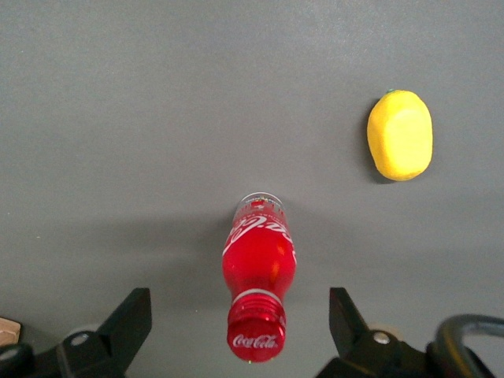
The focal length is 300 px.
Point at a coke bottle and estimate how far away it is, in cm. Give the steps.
Pixel: (257, 255)
Edge pixels: (224, 277), (293, 277)
Size in the image = 293 - 224 = 69 px
Actual size ≈ 4.2 cm
Depth = focal length * actual size / size in the image = 300 * 4.2 / 69 = 18.3 cm
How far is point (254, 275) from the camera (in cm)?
17.0
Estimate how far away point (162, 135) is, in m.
0.301
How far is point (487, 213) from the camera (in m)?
0.318
